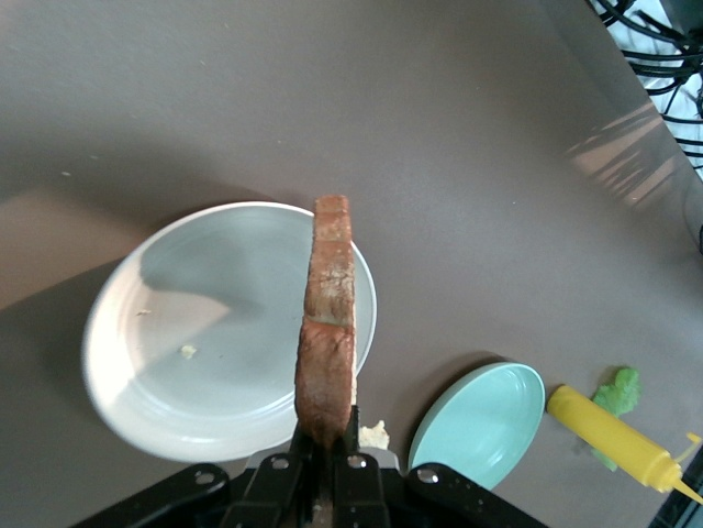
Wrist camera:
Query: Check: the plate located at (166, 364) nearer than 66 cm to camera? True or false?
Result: true
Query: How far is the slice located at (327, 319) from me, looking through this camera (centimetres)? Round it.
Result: Depth: 14 cm.
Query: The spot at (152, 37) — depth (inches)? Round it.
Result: Its depth is about 9 in.
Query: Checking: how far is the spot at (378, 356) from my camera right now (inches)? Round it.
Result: Roughly 16 in from the viewpoint.
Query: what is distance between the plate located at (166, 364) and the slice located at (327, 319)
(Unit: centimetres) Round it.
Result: About 21 cm apart.
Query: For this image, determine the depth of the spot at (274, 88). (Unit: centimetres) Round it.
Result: Estimated at 27 cm.
